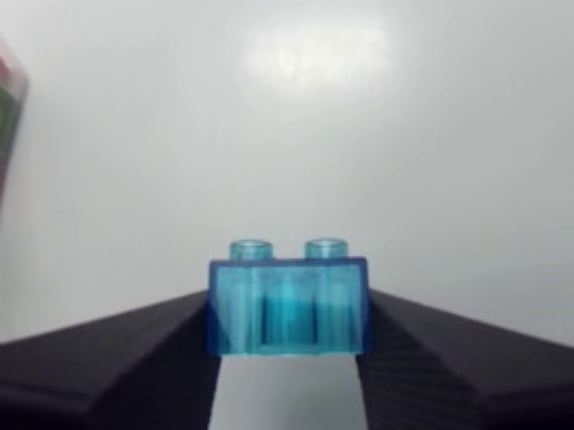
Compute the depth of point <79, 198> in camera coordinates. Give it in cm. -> 19.1 cm
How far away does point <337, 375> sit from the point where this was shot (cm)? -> 15.8 cm
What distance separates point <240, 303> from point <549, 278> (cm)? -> 12.3 cm
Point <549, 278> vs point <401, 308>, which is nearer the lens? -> point <401, 308>
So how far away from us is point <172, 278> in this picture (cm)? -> 17.6 cm
